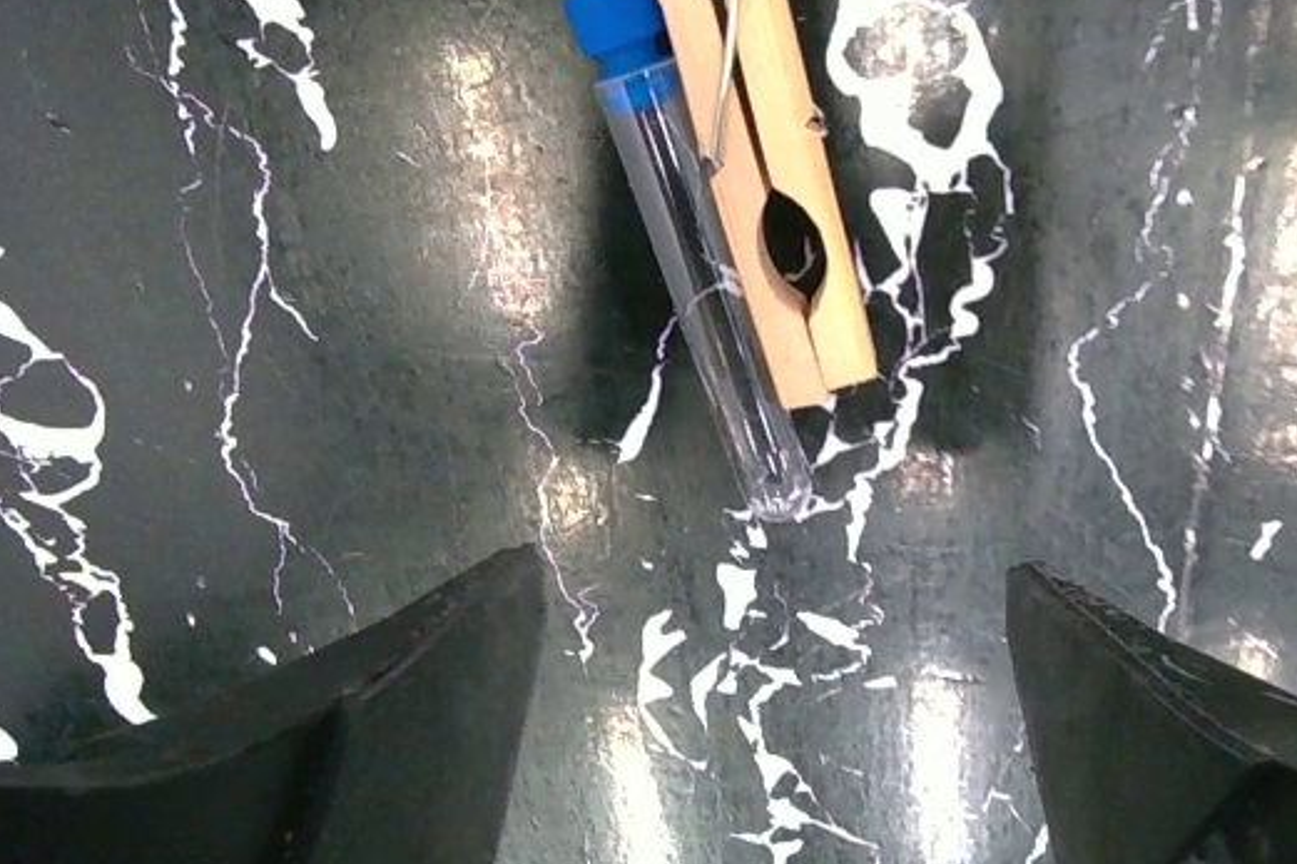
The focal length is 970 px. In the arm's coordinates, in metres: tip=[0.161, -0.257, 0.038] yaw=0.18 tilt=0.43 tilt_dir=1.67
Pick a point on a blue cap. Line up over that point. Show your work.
Blue cap: at (618, 23)
Going straight down, the gripper lands at: (773, 498)
Error right in the image ≈ -0.022 m
Error up in the image ≈ 0.078 m
Image right, in the arm's axes = (cos(yaw), sin(yaw)) = (cos(0.18), sin(0.18)) = (0.984, 0.179)
Image up, in the arm's axes = (-sin(yaw), cos(yaw)) = (-0.179, 0.984)
Move = error right · image right + error up · image up = -0.022 · (0.984, 0.179) + 0.078 · (-0.179, 0.984) = (-0.036, 0.073) m
Goal = tip + move = (0.161, -0.257) + (-0.036, 0.073) = (0.125, -0.184) m
Distance to move = √((-0.036)² + 0.073²) = 0.081 m
Lined up before the move (within 0.02 m)? 0.081 ≥ 0.02, so no
